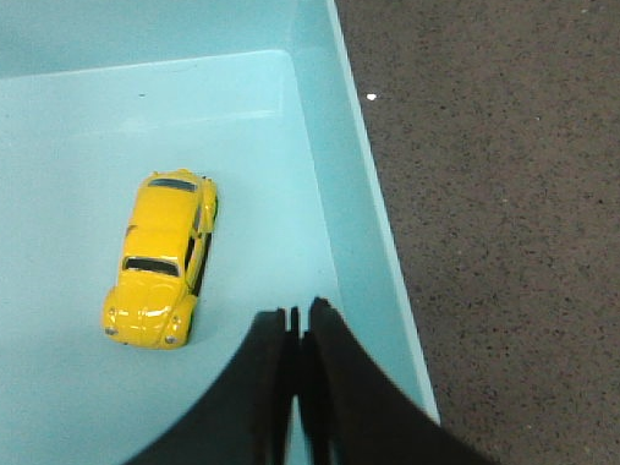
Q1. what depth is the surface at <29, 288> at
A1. About 337 mm.

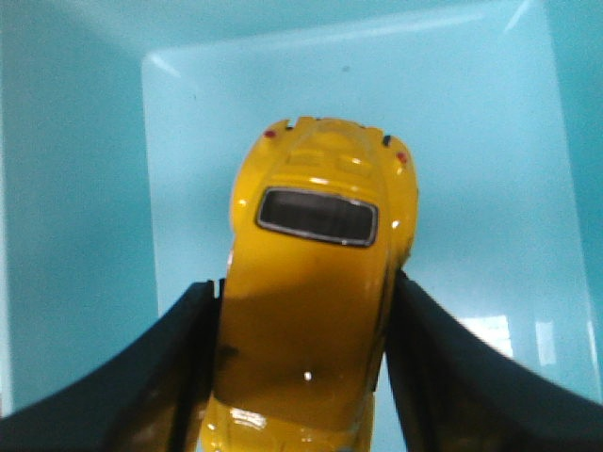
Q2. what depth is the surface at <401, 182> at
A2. About 116 mm.

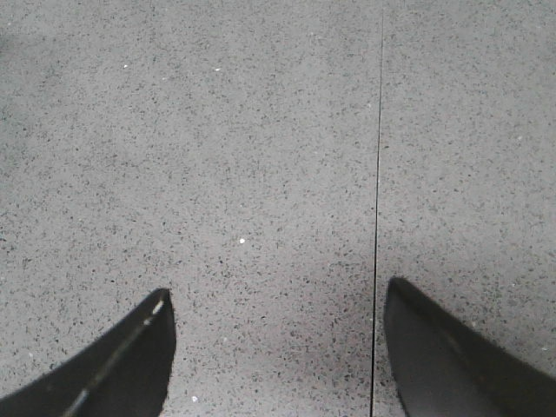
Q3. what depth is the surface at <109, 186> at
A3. About 380 mm.

